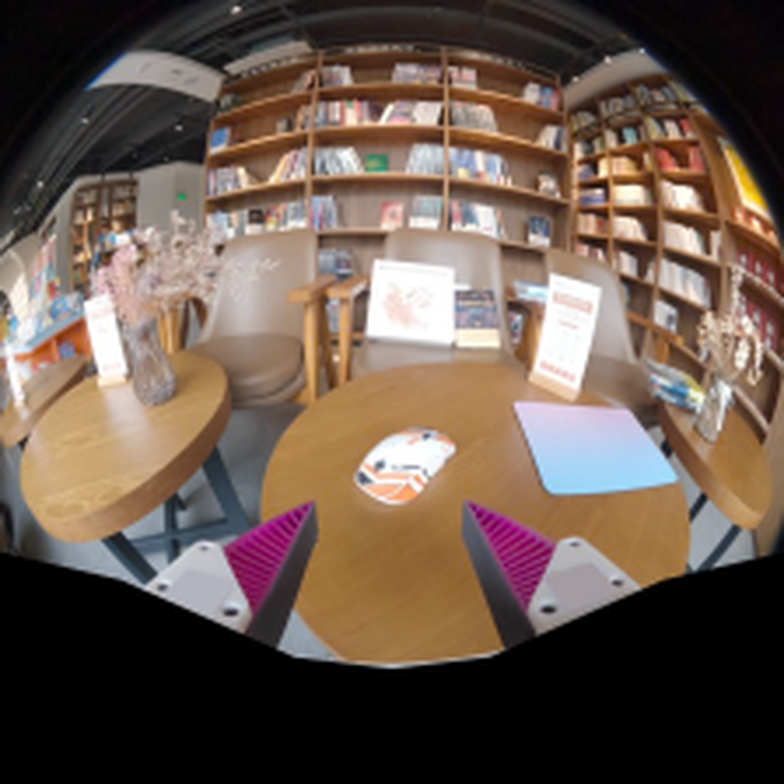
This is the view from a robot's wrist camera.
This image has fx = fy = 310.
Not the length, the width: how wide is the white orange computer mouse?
~6.3cm

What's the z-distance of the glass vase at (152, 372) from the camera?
~39.6cm

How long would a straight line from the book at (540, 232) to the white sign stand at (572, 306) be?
~170.0cm

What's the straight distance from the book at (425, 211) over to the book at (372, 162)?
~54.8cm

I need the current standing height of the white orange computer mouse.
~3.4cm

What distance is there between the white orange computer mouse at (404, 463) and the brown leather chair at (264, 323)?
~96.1cm

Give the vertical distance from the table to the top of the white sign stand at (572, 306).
~19.8cm

